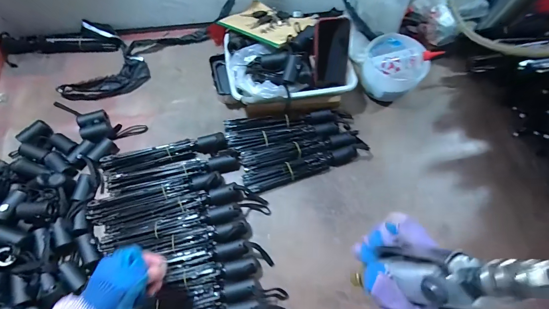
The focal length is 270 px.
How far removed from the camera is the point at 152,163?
0.620m

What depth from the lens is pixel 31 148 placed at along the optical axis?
0.614 m

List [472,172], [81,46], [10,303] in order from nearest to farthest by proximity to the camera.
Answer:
1. [10,303]
2. [472,172]
3. [81,46]

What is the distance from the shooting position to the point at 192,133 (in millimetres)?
681

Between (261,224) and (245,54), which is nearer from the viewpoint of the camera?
(261,224)

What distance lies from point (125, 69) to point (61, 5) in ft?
0.717

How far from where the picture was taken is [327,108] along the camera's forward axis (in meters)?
0.682

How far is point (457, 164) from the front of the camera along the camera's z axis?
0.657 meters

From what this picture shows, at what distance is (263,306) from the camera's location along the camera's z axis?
49.7 centimetres

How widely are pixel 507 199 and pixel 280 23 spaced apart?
670 mm

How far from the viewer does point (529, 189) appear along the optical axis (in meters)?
0.617

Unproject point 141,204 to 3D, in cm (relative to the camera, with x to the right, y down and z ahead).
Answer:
(-28.1, 10.6, 58.0)

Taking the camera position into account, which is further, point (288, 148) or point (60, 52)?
point (60, 52)

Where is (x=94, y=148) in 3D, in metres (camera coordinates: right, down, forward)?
(-0.406, -0.013, 0.620)

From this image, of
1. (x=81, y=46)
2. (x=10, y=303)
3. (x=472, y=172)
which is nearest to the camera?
(x=10, y=303)

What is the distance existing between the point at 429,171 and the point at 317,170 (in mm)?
275

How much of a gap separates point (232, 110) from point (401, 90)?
1.394 feet

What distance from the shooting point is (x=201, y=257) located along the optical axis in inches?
20.89

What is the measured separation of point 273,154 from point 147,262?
0.335 m

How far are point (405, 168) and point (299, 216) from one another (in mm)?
291

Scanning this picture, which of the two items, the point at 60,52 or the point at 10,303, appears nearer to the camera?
the point at 10,303

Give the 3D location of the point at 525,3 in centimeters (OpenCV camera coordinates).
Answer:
(62.7, -37.7, 68.6)

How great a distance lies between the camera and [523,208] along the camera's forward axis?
0.599 m
